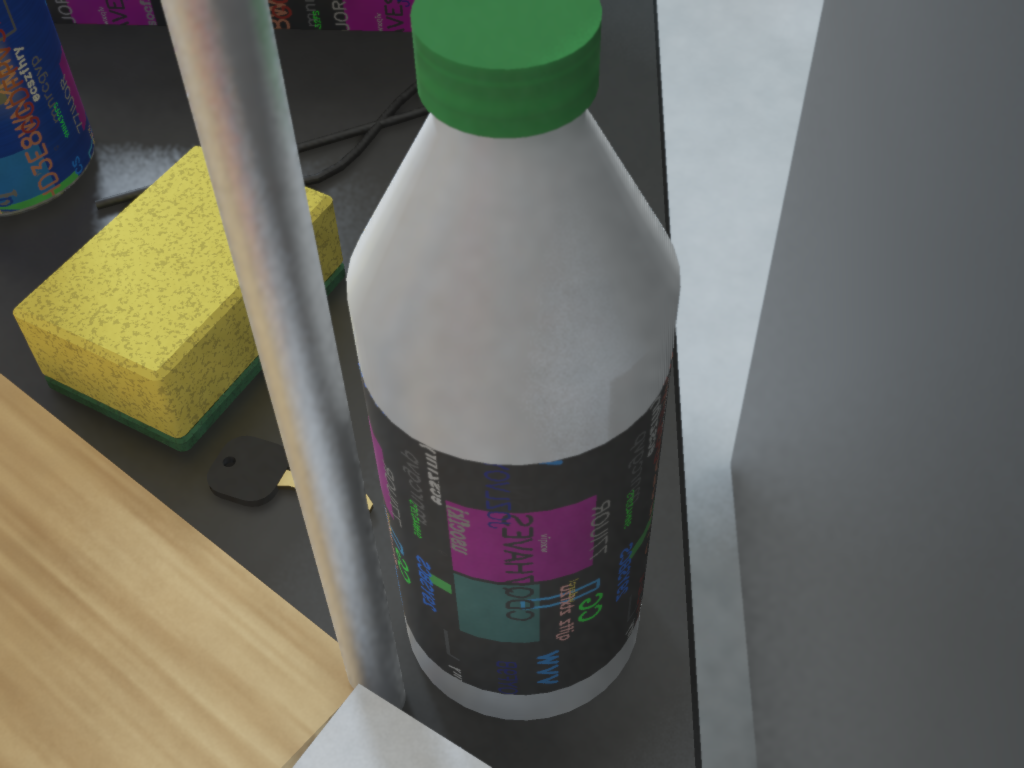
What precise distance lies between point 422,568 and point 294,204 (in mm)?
115

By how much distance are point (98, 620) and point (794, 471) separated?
0.734 metres

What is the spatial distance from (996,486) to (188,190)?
13.93 inches

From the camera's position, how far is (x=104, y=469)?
0.350 metres

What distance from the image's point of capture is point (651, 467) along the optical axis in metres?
0.258

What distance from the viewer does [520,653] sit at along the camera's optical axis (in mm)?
286

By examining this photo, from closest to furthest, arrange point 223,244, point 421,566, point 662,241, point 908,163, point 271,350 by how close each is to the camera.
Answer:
point 271,350
point 662,241
point 421,566
point 223,244
point 908,163

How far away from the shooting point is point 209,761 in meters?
0.293

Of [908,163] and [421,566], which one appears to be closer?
[421,566]

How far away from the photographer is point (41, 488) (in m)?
0.346

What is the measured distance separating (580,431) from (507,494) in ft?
0.072

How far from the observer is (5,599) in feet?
1.060

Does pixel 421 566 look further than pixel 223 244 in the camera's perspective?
No

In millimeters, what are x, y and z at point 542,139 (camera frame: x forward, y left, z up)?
(194, -5, 39)

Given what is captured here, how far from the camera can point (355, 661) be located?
0.290 meters

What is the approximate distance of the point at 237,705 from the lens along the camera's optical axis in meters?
0.303

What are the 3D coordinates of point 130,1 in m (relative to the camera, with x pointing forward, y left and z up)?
(0.510, 0.161, 0.161)
